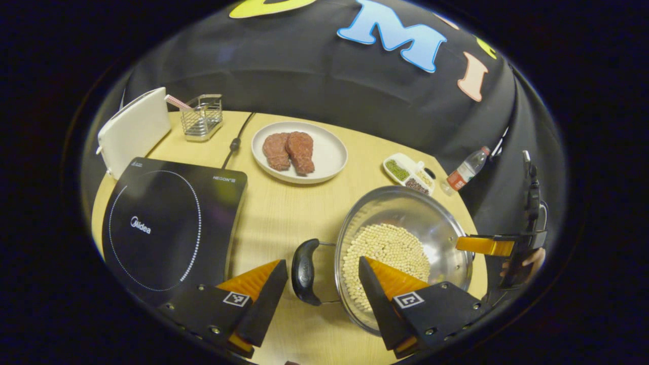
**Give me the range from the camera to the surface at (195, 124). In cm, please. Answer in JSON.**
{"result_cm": 27.7}

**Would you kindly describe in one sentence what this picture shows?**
A fisheye view shows black and orange gripper fingers over a light wooden table set with an induction cooktop, a plate of what looks like meat, a metal pot holding small pale beads or grains, a small wire basket and a bottle, with colourful letters on a dark backdrop behind.

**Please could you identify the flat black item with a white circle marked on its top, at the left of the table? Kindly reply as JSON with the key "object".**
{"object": "induction cooktop"}

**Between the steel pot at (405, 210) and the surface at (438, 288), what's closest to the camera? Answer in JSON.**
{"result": "surface at (438, 288)"}

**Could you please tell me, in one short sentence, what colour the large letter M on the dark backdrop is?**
The letter M is light blue.

